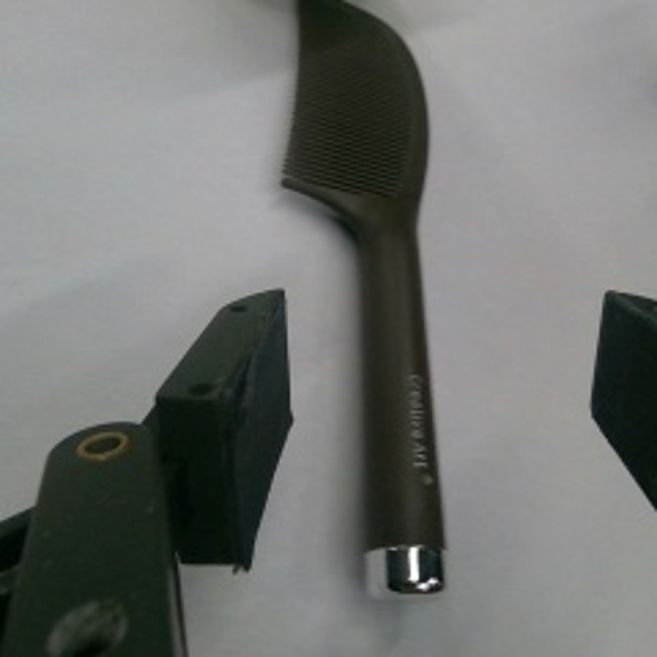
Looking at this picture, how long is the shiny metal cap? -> ~0.017m
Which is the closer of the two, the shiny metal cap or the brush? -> the shiny metal cap
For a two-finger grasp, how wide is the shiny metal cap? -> ~0.011m
